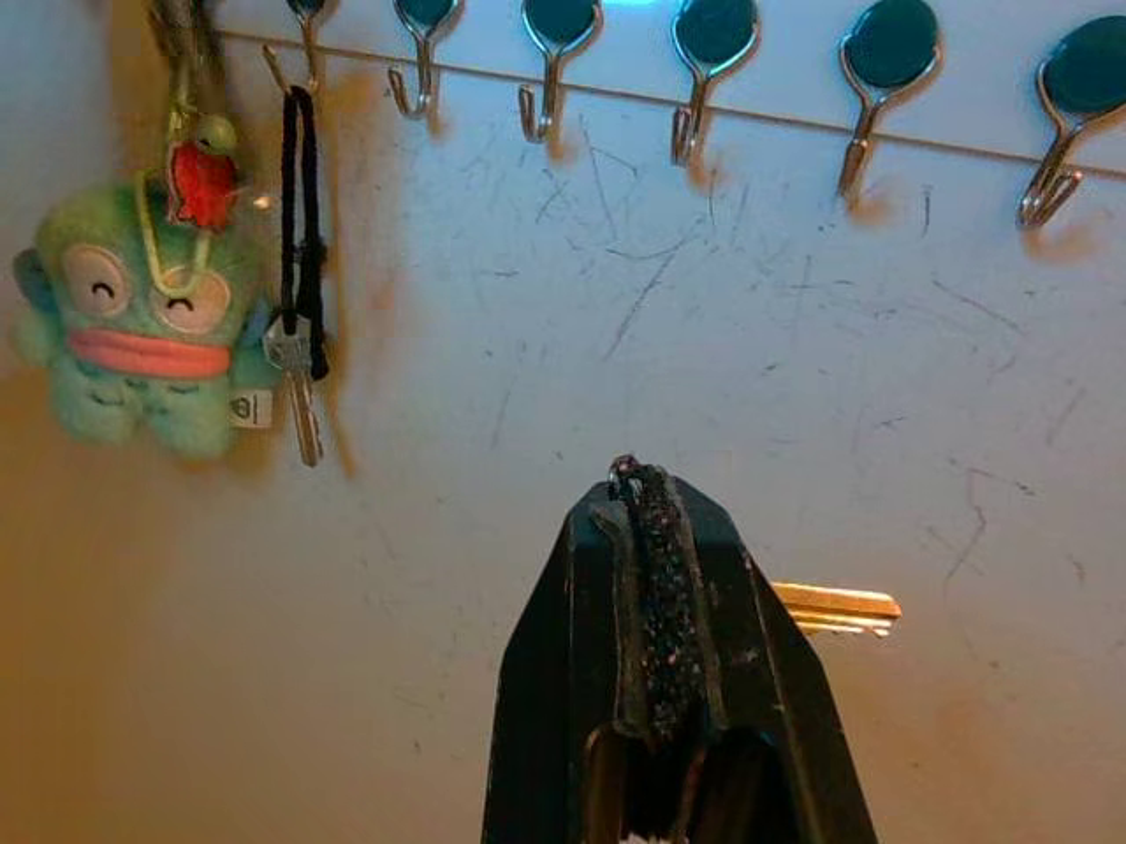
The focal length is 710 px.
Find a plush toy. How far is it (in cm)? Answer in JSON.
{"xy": [143, 329], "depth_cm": 22.8}
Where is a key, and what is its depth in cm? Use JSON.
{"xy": [287, 350], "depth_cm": 24.7}
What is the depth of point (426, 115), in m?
0.212
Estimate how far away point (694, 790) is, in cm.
6.8
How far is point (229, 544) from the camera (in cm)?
29.3
